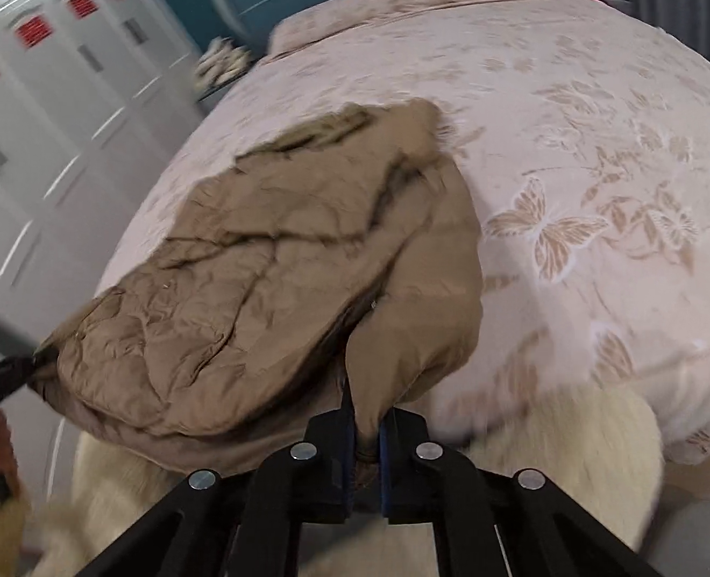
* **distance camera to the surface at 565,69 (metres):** 0.44
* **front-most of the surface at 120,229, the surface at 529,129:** surface at 529,129
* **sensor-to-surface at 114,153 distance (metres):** 1.23
